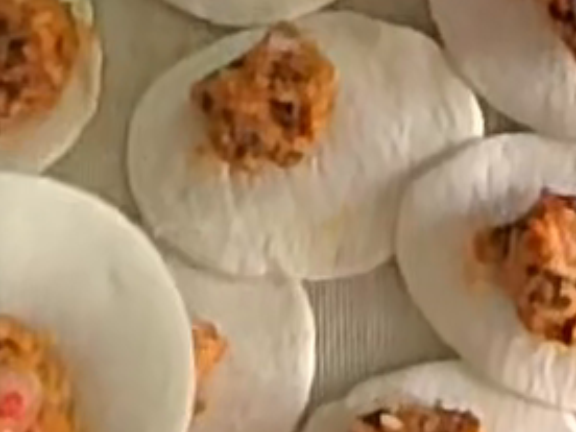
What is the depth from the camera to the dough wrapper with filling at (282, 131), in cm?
49.4
